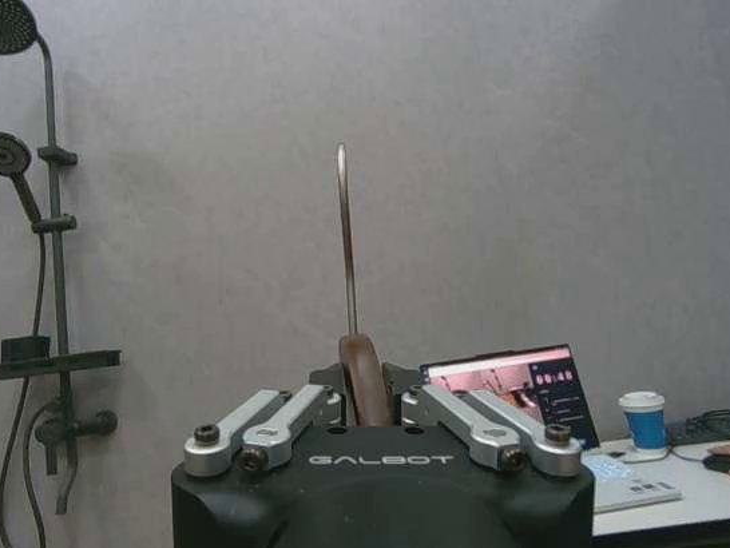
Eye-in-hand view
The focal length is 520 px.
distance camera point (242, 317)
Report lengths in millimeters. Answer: approximately 1382mm
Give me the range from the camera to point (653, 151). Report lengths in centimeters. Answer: approximately 144.3cm
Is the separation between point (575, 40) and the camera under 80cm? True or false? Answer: false
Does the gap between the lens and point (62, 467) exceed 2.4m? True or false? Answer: false
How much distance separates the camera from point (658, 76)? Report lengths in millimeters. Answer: approximately 1466mm
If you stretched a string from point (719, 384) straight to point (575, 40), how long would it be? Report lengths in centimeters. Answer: approximately 99.3cm
